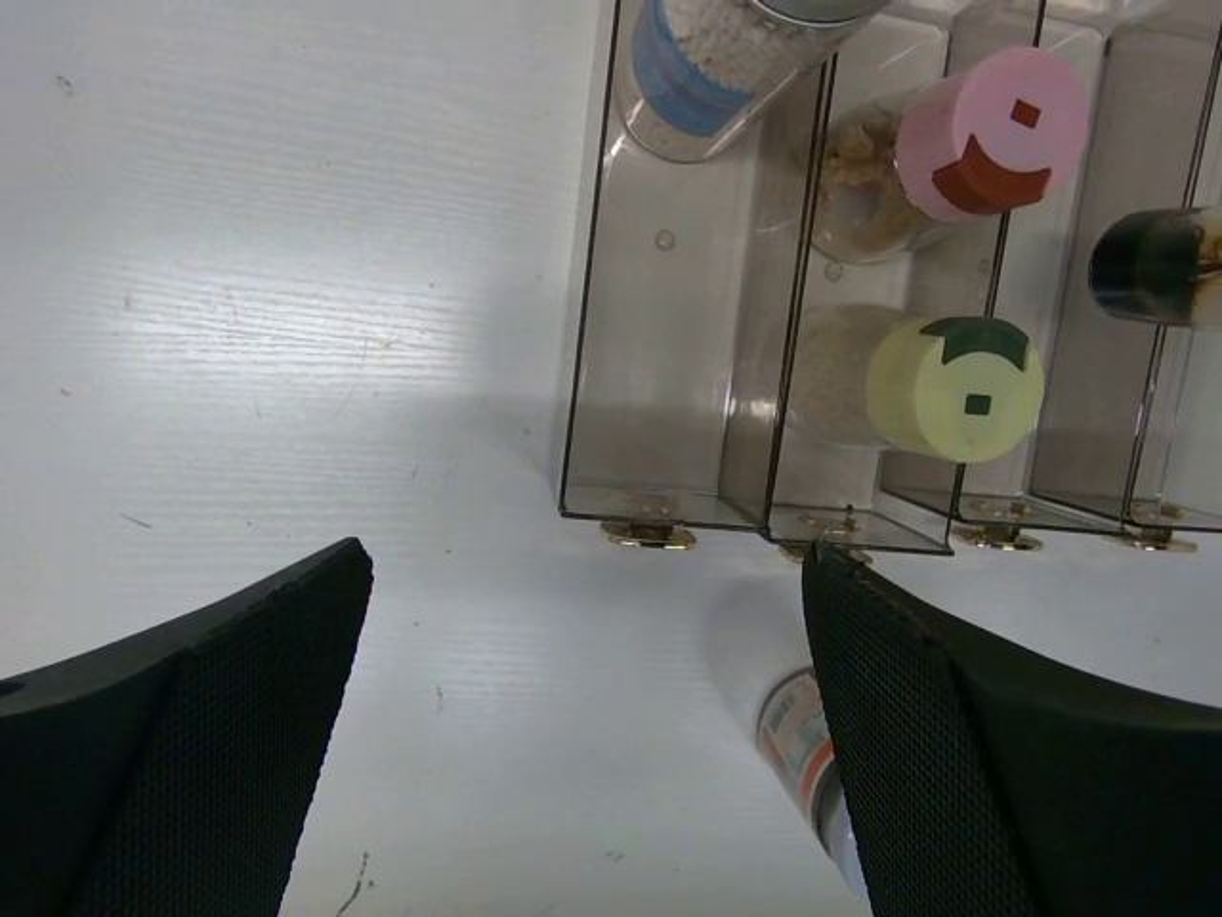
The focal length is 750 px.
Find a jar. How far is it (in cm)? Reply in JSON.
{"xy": [969, 148], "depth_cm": 22.6}
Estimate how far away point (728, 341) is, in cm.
33.7
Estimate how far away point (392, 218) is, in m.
0.31
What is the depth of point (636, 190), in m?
0.32
